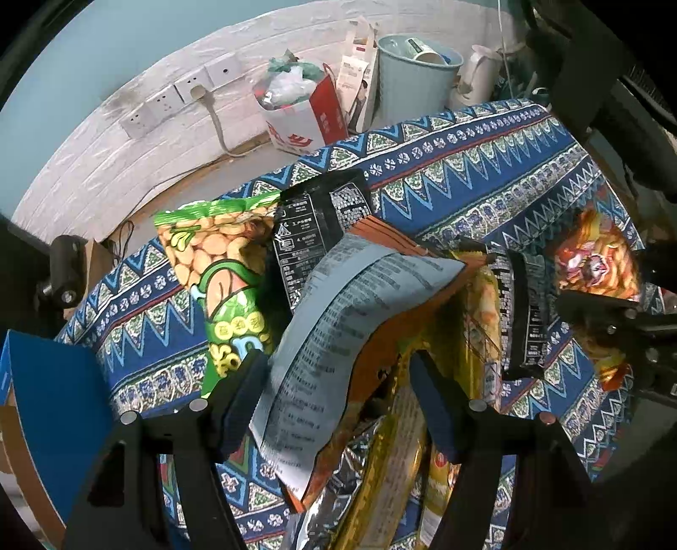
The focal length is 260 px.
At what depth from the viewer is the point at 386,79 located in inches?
20.98

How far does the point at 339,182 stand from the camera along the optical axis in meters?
0.172

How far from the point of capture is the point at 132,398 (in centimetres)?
14.8

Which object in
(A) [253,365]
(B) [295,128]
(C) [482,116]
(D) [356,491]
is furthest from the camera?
(B) [295,128]

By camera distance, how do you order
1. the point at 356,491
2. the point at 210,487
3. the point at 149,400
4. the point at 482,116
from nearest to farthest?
the point at 210,487
the point at 356,491
the point at 149,400
the point at 482,116

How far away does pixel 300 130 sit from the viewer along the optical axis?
0.513 metres

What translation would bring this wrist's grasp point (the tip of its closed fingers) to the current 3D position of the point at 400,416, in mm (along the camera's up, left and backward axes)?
(-41, -37, -3)

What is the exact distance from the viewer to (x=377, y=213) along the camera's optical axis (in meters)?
0.198

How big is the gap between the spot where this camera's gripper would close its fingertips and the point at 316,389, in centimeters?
3.5

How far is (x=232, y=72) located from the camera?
45.5 centimetres

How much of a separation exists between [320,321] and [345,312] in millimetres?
11

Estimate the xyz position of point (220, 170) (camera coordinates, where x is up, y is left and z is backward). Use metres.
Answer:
(0.359, 0.361, -0.699)

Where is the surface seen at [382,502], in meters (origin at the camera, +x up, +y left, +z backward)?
(-0.130, -0.028, -0.114)

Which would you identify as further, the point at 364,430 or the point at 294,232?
the point at 294,232

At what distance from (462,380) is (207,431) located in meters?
0.119

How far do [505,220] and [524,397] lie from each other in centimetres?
15.7

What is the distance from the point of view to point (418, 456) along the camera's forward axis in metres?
0.124

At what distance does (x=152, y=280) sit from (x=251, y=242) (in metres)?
0.119

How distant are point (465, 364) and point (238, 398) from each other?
109 millimetres

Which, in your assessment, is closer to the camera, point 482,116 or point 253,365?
point 253,365

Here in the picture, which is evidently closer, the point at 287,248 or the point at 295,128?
the point at 287,248

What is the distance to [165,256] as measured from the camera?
0.181 metres

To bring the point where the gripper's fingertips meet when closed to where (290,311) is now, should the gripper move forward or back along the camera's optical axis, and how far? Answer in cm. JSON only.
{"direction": "forward", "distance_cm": 2.8}

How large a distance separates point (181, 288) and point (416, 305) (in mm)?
175

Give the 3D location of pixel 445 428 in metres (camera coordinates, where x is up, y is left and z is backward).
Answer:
(-0.046, -0.035, -0.069)

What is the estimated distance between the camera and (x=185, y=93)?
1.427ft

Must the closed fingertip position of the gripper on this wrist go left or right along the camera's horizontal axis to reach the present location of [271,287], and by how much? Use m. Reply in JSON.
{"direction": "left", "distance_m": 0.037}
